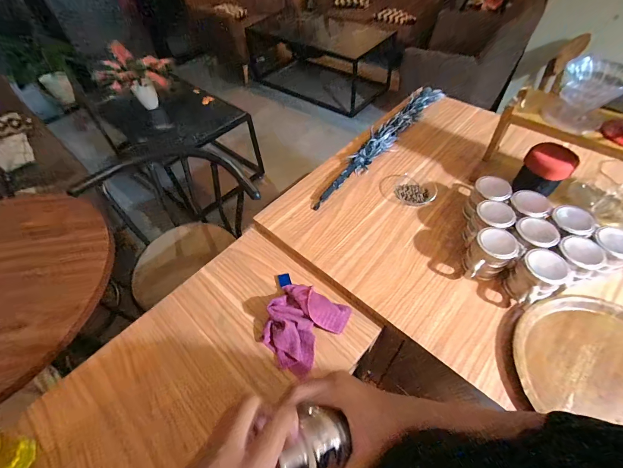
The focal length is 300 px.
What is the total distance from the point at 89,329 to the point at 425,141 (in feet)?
3.58

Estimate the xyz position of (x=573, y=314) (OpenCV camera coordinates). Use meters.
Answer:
(0.478, 0.147, 0.546)

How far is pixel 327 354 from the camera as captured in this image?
572mm

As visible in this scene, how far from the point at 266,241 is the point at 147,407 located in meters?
0.40

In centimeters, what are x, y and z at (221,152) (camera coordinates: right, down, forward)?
(-64.4, -58.3, 214.0)

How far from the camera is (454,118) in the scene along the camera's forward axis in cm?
98.4

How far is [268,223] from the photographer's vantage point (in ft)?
2.39

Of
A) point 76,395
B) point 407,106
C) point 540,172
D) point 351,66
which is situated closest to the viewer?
point 76,395

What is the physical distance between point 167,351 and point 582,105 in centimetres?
93.2

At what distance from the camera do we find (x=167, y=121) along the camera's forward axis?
2.04 m

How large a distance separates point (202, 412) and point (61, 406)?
0.26m

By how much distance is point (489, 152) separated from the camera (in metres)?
0.74

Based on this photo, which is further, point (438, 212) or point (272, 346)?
point (438, 212)

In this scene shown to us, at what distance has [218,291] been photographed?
2.176 ft

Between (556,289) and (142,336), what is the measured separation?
0.80 metres

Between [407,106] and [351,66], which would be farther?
[351,66]

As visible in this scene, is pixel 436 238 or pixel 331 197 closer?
pixel 436 238

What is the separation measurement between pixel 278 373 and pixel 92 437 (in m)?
0.33

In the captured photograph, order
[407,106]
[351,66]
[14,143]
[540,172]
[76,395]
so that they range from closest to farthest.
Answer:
[76,395], [540,172], [407,106], [14,143], [351,66]

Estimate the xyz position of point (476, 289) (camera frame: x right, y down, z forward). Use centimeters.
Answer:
(32.8, 11.1, 59.6)

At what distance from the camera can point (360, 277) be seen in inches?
24.97

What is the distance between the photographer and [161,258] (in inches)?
38.94

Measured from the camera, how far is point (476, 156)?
83.5 centimetres
